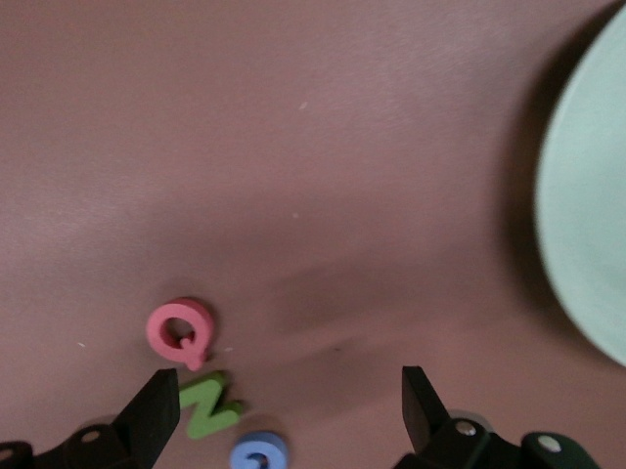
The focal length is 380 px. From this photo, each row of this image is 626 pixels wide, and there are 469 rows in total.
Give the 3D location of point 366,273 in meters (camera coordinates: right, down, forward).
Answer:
(0.026, 0.019, 0.194)

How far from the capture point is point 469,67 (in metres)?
0.174

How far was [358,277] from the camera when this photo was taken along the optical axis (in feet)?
0.639

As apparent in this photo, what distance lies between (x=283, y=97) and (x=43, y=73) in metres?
0.114

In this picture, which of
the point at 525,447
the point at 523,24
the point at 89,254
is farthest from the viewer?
the point at 89,254

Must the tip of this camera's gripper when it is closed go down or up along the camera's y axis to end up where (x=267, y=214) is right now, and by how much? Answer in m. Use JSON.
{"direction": "up", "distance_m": 0.071}

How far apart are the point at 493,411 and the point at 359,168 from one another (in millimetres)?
154

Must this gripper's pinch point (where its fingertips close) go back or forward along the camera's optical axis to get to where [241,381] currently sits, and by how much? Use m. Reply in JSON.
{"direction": "forward", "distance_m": 0.044}

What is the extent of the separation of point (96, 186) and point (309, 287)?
11.9 centimetres

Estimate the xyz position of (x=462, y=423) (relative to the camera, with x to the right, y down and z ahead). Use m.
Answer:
(0.041, 0.052, 0.104)

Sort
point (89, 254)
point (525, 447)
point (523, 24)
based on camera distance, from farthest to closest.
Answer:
point (89, 254) → point (523, 24) → point (525, 447)

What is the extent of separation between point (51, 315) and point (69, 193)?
0.222 ft

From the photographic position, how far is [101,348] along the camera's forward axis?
205 mm

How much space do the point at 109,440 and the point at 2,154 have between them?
16.1 cm

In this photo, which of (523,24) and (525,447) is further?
(523,24)

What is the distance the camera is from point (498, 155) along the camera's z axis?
0.593 ft

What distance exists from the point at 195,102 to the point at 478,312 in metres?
0.177

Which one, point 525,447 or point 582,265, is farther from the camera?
point 582,265

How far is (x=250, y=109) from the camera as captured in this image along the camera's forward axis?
179 millimetres

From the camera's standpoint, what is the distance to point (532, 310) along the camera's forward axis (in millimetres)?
196

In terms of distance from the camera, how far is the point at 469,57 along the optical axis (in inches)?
6.82

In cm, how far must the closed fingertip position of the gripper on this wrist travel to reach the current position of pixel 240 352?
5.0

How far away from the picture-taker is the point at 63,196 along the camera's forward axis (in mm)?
189

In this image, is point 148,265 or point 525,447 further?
point 148,265

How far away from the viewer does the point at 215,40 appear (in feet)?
0.570

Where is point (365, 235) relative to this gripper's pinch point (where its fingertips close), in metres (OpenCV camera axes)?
(0.036, -0.060, 0.027)

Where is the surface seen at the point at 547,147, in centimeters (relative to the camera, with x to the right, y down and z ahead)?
(9.5, -3.7, 15.4)
